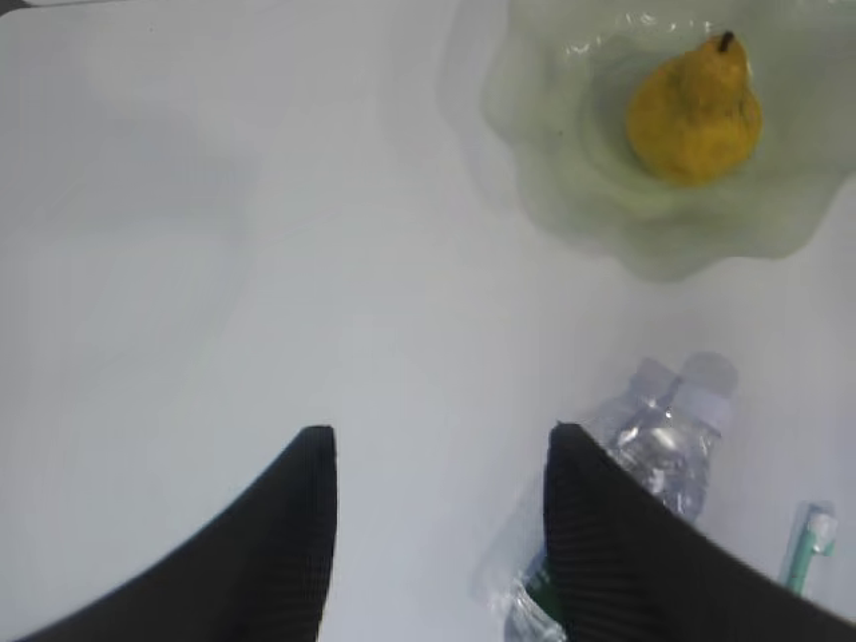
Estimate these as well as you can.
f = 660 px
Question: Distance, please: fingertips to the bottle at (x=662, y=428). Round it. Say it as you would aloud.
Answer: Thirty-two centimetres

